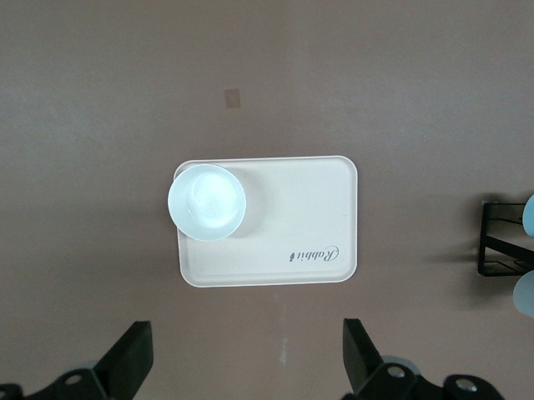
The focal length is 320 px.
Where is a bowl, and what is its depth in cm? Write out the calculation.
Pixel: (205, 202)
Edges: (206, 164), (206, 241)
Span in the image = 241 - 164 = 77 px
Actual span ≈ 12.0 cm
Depth = focal length * actual span / span in the image = 320 * 12.0 / 77 = 49.9 cm
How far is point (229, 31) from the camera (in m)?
0.510
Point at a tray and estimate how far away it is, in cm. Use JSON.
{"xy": [309, 216], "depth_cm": 55.5}
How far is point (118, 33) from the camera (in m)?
0.508
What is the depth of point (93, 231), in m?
0.553
